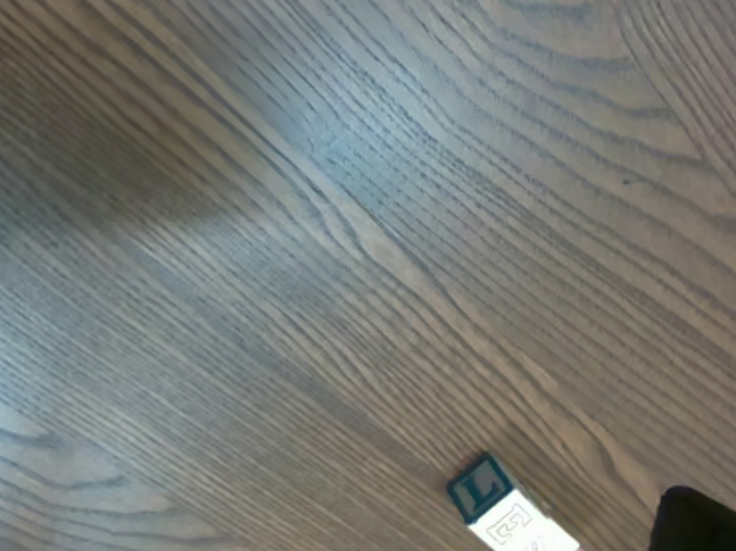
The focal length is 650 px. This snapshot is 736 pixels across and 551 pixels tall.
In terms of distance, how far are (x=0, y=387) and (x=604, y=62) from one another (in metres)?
0.285

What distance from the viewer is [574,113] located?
0.929ft

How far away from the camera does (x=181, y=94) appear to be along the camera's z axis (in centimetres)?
23.6

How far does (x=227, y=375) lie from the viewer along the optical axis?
280 millimetres

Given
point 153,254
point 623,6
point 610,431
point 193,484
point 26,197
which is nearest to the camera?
point 26,197

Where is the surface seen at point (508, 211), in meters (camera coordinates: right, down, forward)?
(0.061, -0.028, 0.290)

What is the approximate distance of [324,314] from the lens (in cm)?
28.3

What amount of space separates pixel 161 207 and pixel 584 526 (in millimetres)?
292

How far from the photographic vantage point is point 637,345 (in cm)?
33.7

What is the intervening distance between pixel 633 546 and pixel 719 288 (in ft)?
0.534

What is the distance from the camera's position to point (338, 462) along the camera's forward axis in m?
0.312

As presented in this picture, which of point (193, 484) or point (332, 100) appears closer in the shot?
point (332, 100)

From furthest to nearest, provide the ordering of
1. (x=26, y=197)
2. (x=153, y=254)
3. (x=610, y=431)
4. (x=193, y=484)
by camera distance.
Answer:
(x=610, y=431), (x=193, y=484), (x=153, y=254), (x=26, y=197)

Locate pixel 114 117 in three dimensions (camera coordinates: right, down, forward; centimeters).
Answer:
(-9.4, -5.8, 23.2)

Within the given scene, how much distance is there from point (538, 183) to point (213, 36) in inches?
5.89

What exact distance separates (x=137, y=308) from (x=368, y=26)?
144 mm

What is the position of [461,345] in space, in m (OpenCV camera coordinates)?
(0.043, 0.033, 0.308)

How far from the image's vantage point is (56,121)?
0.226 m

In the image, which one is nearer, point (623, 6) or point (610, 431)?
point (623, 6)

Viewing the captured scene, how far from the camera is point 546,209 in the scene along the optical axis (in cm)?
29.5

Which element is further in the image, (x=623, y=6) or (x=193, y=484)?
(x=193, y=484)

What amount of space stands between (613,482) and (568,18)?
24.5 centimetres

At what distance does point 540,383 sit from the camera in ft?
1.076
